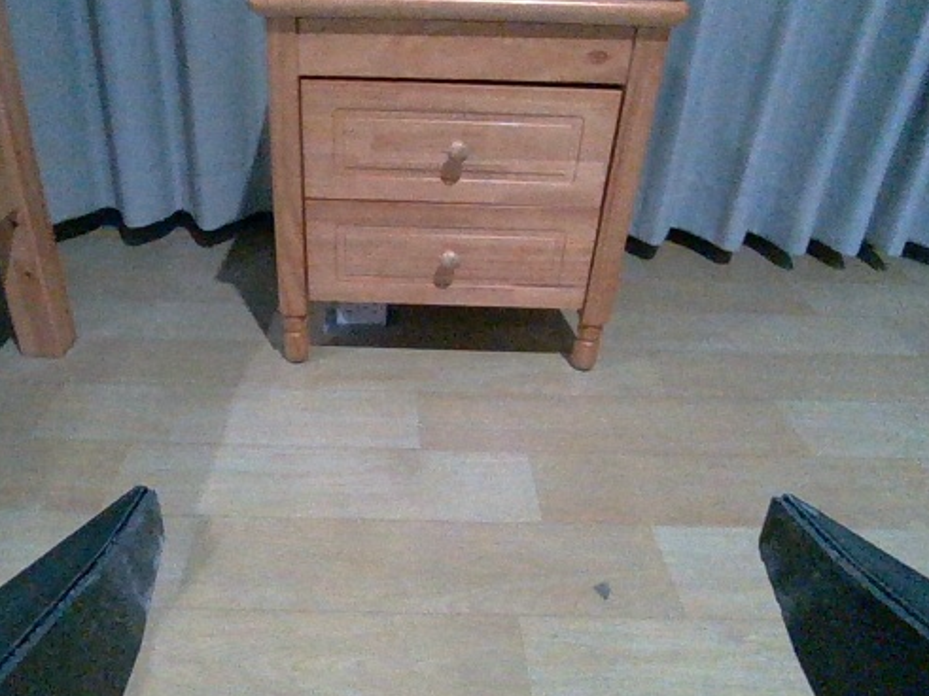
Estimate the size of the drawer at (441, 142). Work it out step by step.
Physical size ≈ 36.1 cm
Edges: (303, 137), (609, 149)
Apparent size = sqrt((609 - 303)^2 + (149 - 137)^2) = 306 px
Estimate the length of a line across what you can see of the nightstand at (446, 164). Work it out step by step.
Physical size ≈ 43.6 cm
Edges: (273, 159), (640, 170)
Apparent size = sqrt((640 - 273)^2 + (170 - 159)^2) = 367 px
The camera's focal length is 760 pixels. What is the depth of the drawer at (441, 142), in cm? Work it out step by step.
Distance from the camera = focal length * physical size / apparent size = 760 * 36.1 / 306 = 89.7 cm
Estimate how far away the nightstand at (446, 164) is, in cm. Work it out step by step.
Distance from the camera = focal length * physical size / apparent size = 760 * 43.6 / 367 = 90.3 cm
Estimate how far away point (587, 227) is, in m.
0.938
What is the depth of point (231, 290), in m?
1.271
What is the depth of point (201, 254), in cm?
138.7
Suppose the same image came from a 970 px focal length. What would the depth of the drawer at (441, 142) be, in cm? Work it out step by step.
Distance from the camera = focal length * physical size / apparent size = 970 * 36.1 / 306 = 114.4 cm
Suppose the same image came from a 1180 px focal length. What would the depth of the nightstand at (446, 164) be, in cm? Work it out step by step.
Distance from the camera = focal length * physical size / apparent size = 1180 * 43.6 / 367 = 140.2 cm
